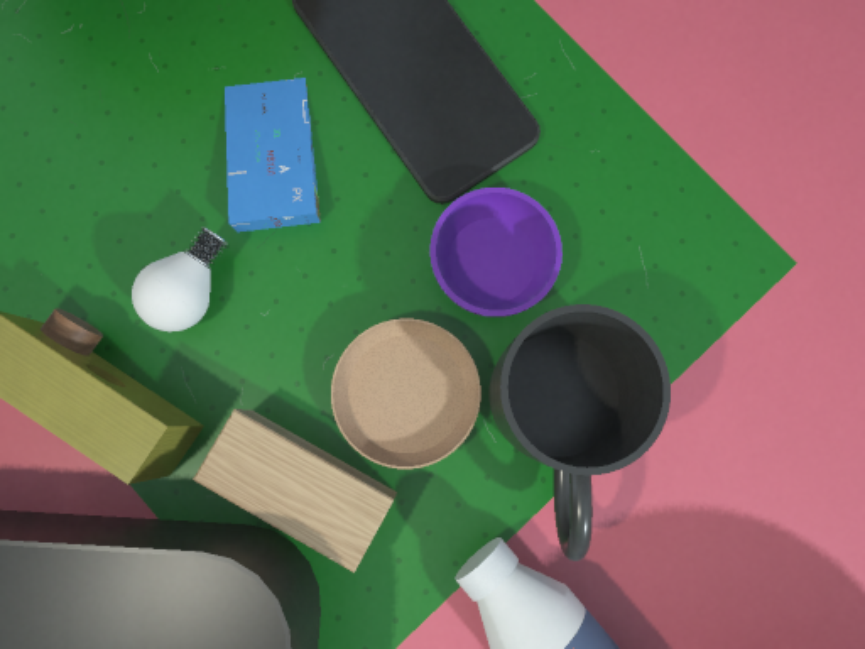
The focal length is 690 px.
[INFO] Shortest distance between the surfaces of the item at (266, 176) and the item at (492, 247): 2.5 inches
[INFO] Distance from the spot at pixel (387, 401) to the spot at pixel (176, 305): 4.7 inches
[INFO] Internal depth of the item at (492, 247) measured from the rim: 0.8 inches
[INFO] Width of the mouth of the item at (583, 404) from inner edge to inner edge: 2.7 inches
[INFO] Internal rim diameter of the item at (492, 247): 2.5 inches
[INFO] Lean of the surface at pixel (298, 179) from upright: 79 degrees
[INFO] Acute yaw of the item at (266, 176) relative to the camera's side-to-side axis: 83 degrees
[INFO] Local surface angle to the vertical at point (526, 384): 90 degrees
